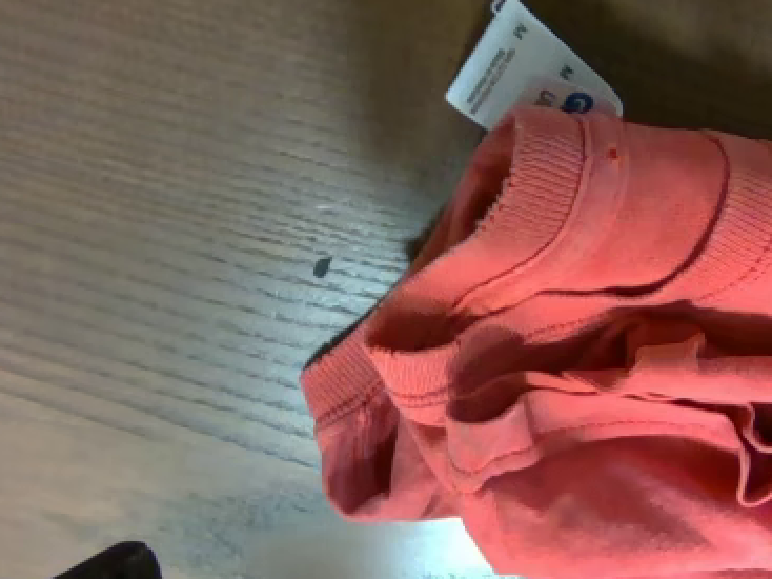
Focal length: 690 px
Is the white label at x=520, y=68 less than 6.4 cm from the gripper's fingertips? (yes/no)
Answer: No
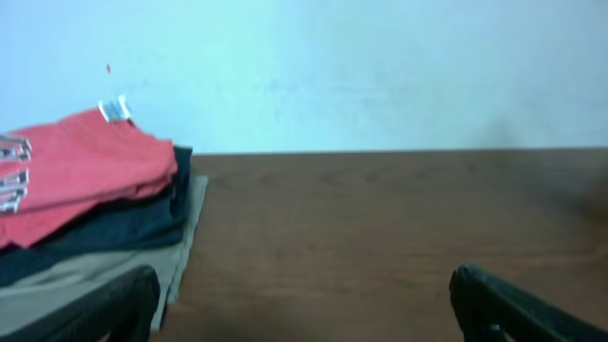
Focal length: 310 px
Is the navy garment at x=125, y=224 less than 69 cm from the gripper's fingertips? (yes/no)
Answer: Yes
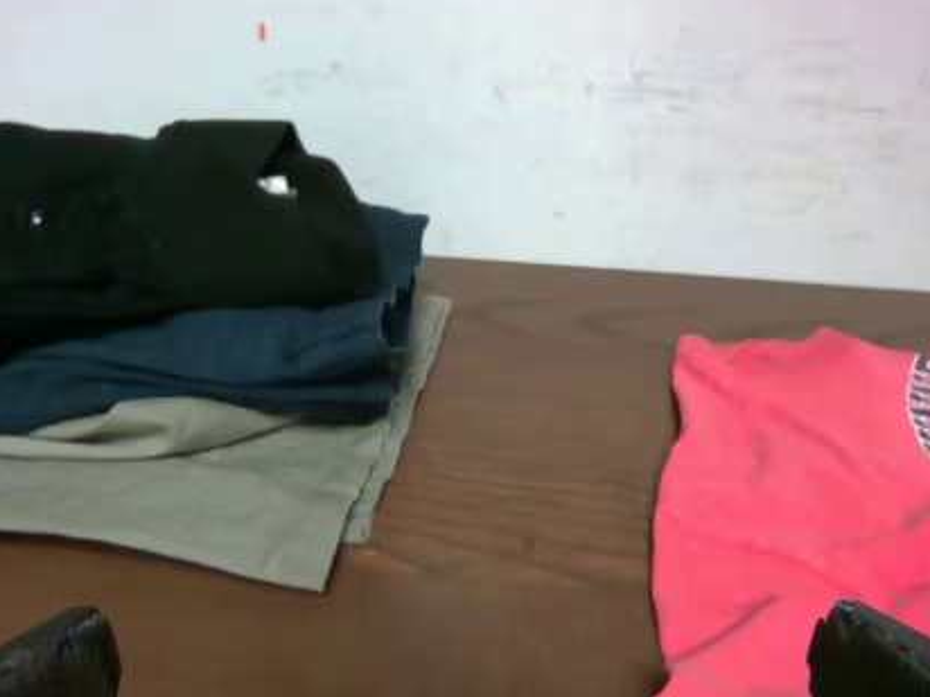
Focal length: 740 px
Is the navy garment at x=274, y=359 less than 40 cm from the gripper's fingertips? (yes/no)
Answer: Yes
